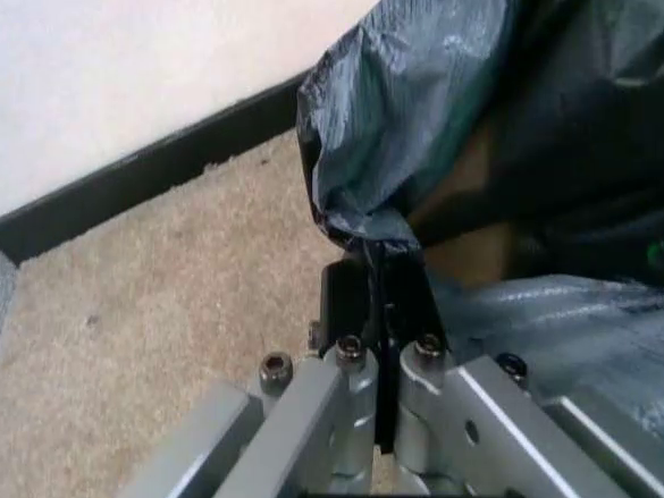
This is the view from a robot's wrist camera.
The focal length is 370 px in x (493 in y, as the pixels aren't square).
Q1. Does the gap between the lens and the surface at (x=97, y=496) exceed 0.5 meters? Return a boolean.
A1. false

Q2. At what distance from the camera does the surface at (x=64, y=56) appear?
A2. Roughly 0.382 meters.

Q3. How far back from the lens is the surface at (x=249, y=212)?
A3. Looks like 0.435 meters.

